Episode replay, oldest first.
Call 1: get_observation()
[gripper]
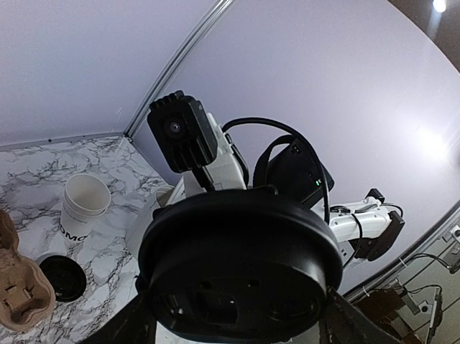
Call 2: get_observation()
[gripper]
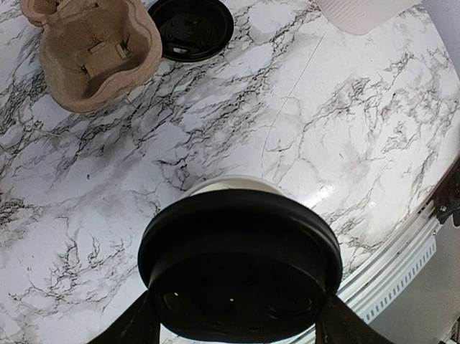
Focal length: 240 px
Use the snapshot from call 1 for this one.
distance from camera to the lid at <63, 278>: 331 mm
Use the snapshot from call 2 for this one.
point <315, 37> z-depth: 257 mm
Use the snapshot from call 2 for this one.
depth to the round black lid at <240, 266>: 73 mm
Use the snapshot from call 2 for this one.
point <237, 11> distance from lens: 235 mm
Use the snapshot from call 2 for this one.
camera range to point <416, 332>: 349 mm
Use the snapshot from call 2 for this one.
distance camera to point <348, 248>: 280 mm
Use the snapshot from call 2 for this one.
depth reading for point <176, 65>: 226 mm
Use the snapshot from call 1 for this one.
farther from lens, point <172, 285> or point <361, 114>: Point <361, 114>
